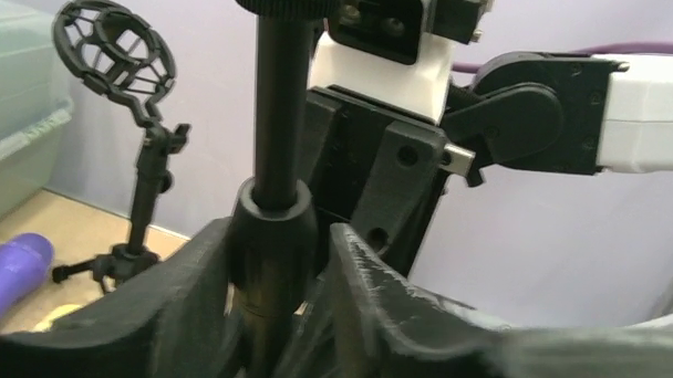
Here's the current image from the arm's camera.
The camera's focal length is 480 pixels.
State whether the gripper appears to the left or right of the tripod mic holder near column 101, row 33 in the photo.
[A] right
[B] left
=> [A]
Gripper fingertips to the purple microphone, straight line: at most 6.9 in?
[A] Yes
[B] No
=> [B]
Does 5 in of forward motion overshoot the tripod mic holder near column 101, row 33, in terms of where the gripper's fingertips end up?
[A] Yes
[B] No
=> [B]
